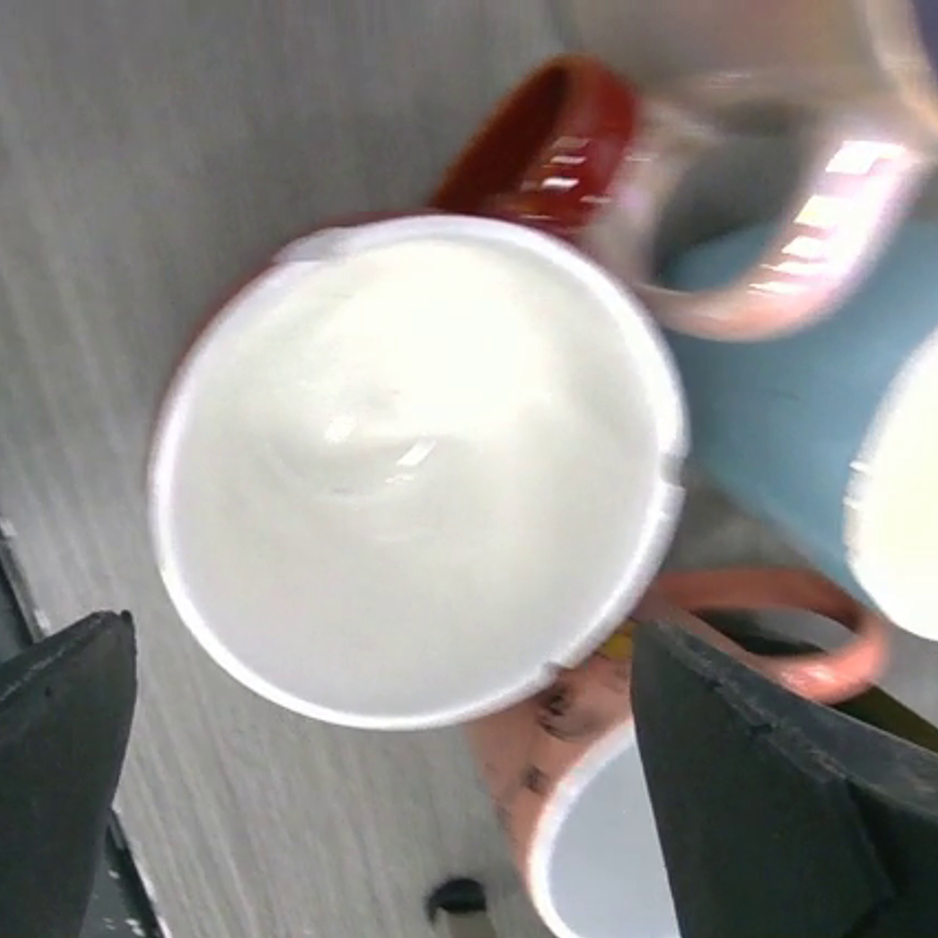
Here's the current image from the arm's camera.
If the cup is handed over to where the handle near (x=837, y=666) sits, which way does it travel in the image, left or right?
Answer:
Right
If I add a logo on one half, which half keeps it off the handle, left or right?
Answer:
Left
